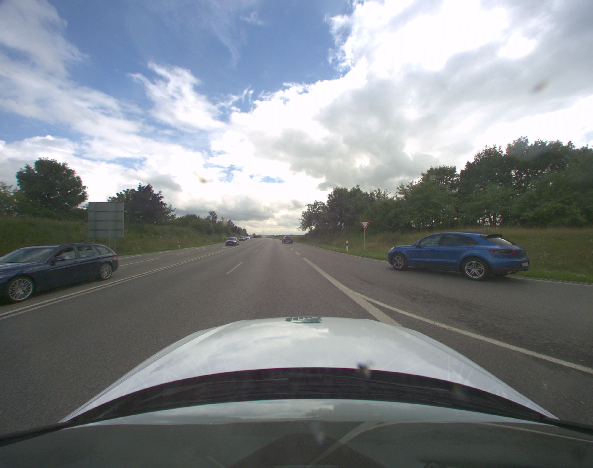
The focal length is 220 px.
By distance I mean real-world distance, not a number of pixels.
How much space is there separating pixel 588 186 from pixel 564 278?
16888 millimetres

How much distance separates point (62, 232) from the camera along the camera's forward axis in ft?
76.3

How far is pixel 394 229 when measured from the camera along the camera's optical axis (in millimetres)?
27574

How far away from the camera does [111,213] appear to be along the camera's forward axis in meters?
24.2

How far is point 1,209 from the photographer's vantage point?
934 inches

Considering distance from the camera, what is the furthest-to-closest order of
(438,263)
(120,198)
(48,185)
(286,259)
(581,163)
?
1. (120,198)
2. (48,185)
3. (581,163)
4. (286,259)
5. (438,263)

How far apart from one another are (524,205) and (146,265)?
29.8 metres

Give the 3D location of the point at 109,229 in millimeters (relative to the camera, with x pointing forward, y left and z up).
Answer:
(23523, 20277, 373)

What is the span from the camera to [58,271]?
21.7 feet

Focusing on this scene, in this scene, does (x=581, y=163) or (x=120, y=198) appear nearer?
(x=581, y=163)

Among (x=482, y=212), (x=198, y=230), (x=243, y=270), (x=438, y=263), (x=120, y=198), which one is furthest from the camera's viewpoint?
(x=198, y=230)

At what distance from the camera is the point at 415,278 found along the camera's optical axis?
7582mm

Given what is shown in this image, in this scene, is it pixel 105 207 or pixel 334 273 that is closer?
pixel 334 273

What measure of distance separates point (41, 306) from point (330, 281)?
24.0 feet

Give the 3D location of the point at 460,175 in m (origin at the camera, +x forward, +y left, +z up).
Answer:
(35.06, -25.23, 8.94)

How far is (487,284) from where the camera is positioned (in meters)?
6.38

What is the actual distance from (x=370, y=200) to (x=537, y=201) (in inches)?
970

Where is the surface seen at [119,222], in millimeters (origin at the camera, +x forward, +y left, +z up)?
(24327, 19903, 1153)

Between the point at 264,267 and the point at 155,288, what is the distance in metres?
4.72

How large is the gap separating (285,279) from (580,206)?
2231 cm

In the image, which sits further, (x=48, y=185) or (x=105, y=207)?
(x=48, y=185)

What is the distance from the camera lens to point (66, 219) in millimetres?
29084

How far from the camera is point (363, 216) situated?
1214 inches
